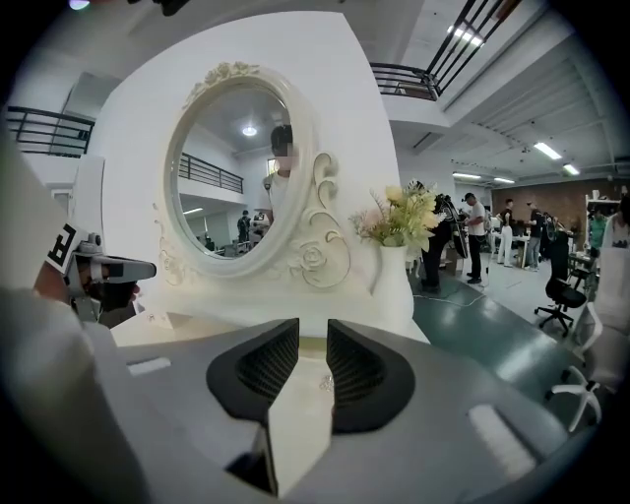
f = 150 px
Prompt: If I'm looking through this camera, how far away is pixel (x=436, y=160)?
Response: Roughly 2.34 metres

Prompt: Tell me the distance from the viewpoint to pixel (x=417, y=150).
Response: Roughly 2.34 metres

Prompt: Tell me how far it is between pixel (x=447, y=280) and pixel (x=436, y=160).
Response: Roughly 2.44 metres

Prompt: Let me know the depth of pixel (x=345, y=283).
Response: Roughly 0.34 metres

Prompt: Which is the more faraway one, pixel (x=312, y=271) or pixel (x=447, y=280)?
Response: Pixel (x=447, y=280)

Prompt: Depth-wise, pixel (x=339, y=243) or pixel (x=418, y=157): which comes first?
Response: Pixel (x=339, y=243)

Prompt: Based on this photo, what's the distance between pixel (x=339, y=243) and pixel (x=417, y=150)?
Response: Roughly 3.51 metres

